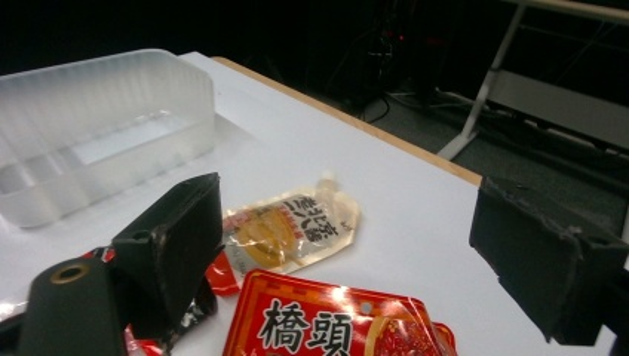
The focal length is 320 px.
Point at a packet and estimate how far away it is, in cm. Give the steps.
Position in the image: (300, 316)
Edge pixels: (236, 312), (426, 312)
Size in the image = 426 - 236 = 190 px
Real size ≈ 13.4 cm
Depth = focal length · real size / size in the image = 320 · 13.4 / 190 = 22.6 cm
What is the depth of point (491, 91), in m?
1.513
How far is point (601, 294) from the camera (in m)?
0.063
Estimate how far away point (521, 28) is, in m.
1.423
